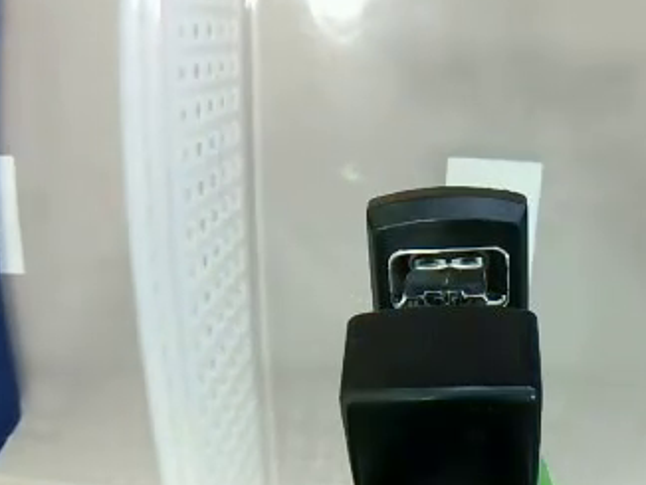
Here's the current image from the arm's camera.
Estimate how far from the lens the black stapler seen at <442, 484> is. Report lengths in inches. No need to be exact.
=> It's 4 inches away.
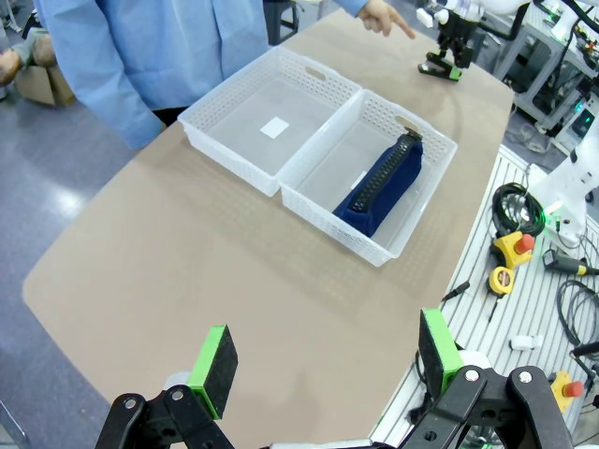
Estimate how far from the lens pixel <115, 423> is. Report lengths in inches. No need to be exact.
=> It's 3 inches away.
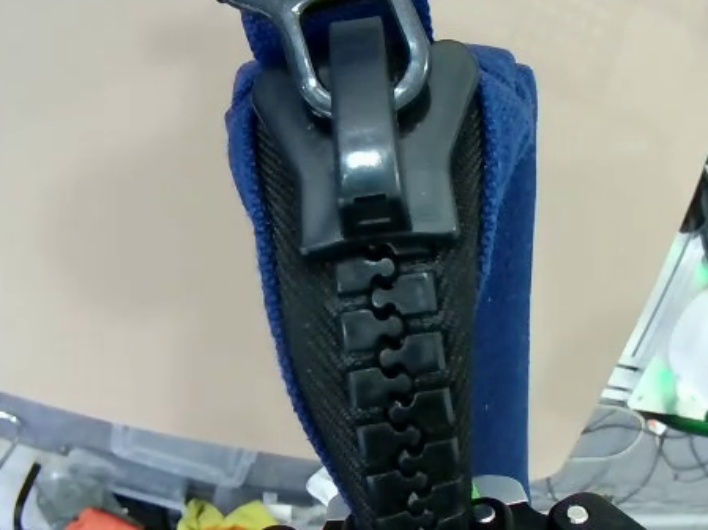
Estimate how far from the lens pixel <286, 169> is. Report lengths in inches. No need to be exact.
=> It's 3 inches away.
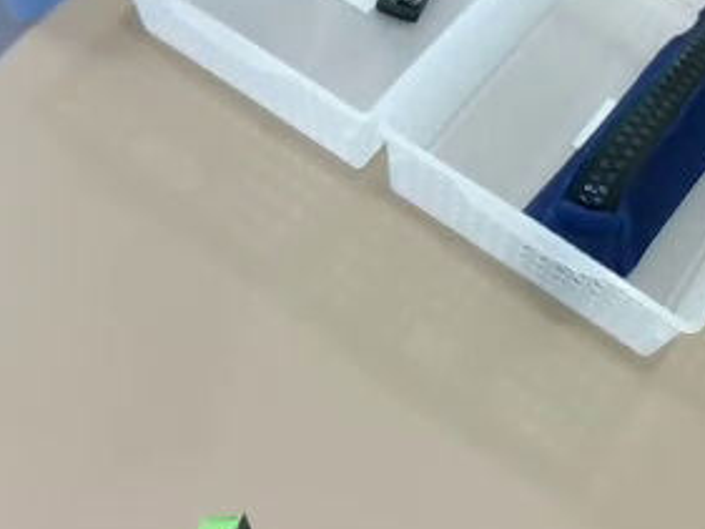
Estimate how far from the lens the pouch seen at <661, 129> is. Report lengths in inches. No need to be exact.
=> It's 20 inches away.
